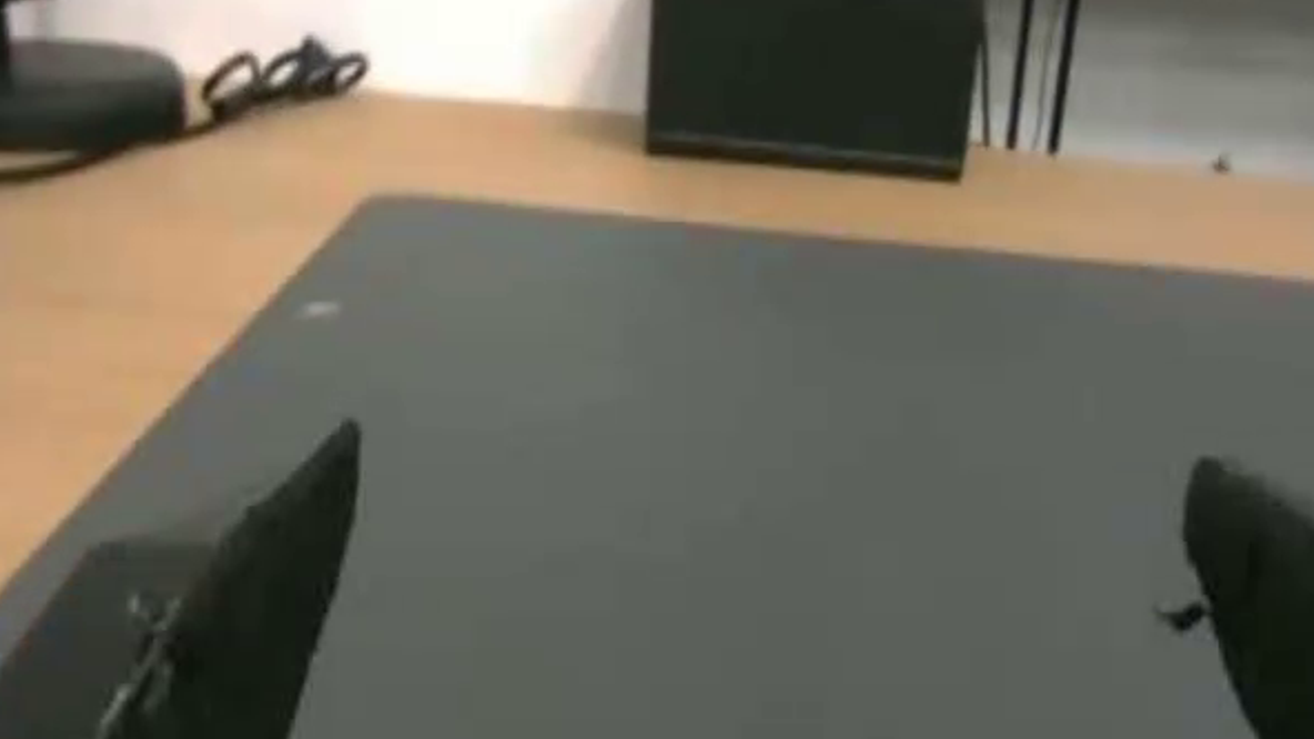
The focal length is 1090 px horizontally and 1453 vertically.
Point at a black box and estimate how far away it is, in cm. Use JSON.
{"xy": [800, 58], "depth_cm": 65.3}
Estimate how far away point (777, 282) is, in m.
0.471
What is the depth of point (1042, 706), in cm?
24.8
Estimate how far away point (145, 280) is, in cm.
42.6
